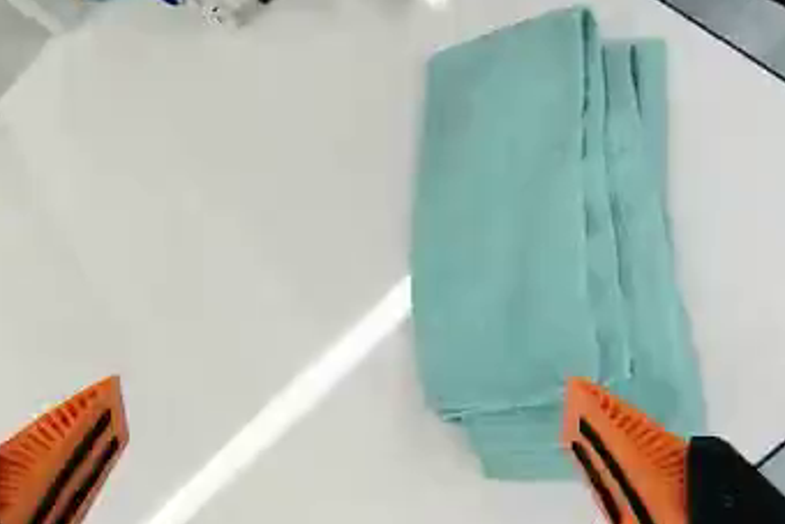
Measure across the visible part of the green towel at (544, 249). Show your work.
Physical span ≈ 25.2 cm
Endpoints: (520, 24), (569, 472)
Apparent span = √((569 - 520)² + (472 - 24)²) = 451 px
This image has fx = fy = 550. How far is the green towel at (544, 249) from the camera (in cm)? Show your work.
Distance = focal length · physical span / apparent span = 550 · 25.2 / 451 = 30.7 cm
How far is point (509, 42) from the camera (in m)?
0.328
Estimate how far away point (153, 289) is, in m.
0.414
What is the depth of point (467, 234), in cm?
32.1
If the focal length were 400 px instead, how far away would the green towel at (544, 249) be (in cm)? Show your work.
Distance = focal length · physical span / apparent span = 400 · 25.2 / 451 = 22.4 cm
